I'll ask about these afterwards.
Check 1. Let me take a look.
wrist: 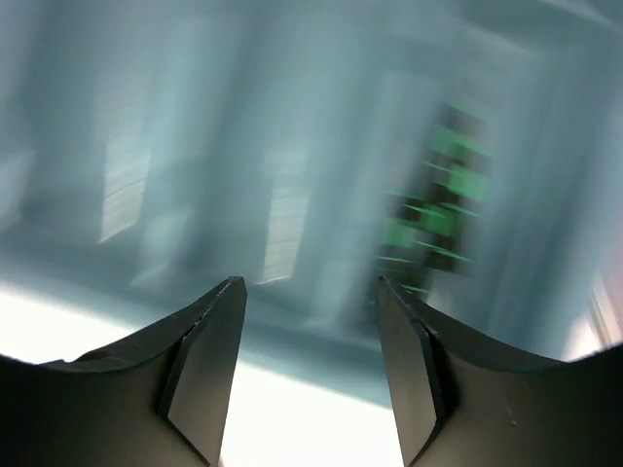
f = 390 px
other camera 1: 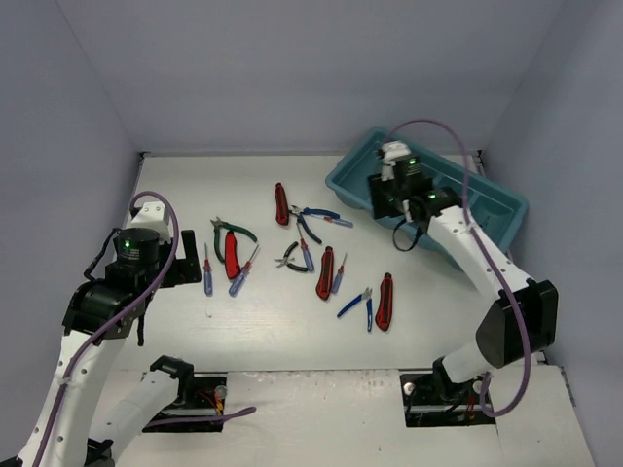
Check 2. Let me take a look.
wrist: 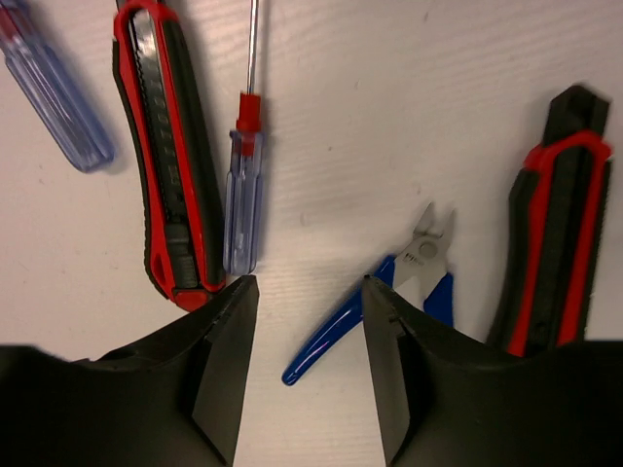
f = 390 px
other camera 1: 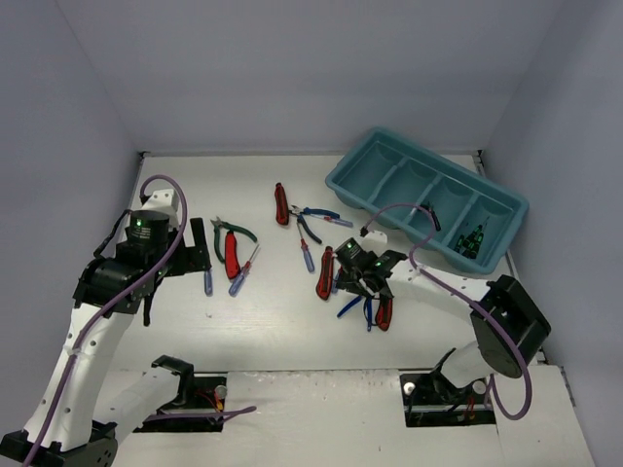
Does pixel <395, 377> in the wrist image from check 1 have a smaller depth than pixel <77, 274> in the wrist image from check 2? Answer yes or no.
Yes
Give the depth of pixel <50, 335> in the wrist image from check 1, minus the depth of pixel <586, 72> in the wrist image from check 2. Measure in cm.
17.3 cm
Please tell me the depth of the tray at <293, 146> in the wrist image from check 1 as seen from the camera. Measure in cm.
29.1 cm
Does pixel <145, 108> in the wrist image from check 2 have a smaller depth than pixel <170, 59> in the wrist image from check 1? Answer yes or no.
Yes
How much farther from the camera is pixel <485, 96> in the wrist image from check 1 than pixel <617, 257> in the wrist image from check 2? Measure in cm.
12.4 cm
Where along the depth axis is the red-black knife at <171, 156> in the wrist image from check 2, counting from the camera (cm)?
16.8 cm
